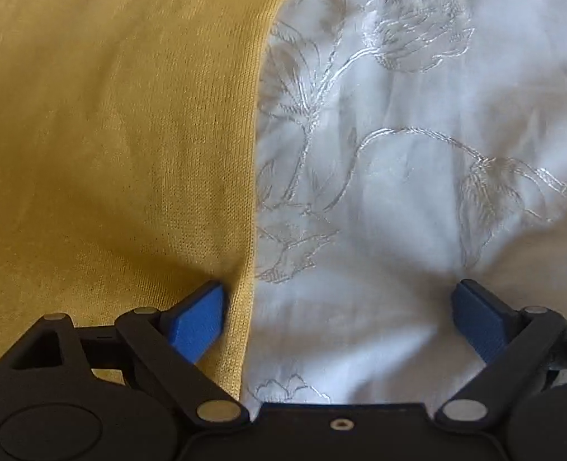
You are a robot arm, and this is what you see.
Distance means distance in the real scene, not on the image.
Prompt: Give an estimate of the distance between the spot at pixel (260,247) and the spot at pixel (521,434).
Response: About 4.3 in apart.

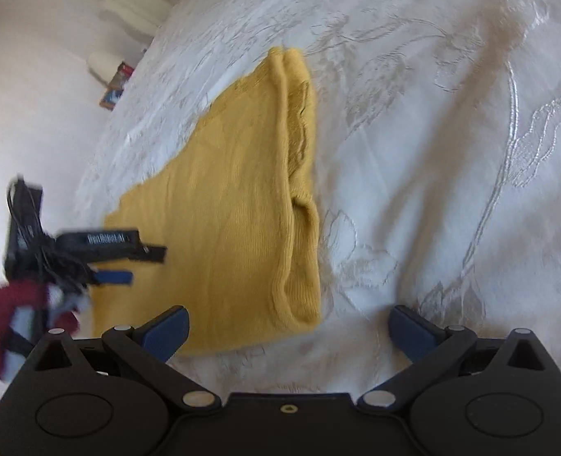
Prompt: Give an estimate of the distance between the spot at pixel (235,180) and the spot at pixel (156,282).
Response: About 4.8 in apart.

